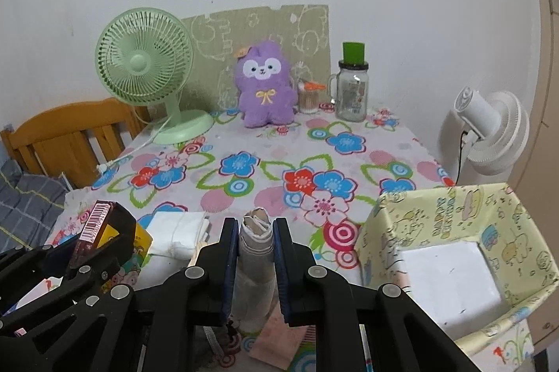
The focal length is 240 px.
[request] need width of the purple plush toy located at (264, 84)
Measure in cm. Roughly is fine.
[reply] The purple plush toy located at (264, 84): about 13cm.
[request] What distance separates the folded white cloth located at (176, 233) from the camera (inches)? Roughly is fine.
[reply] Depth: 11in.
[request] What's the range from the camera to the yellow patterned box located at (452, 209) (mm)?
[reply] Somewhere near 194mm.
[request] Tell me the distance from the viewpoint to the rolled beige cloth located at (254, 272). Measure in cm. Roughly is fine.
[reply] Estimated at 11cm.
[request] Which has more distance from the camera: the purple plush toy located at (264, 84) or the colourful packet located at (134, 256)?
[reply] It's the purple plush toy.
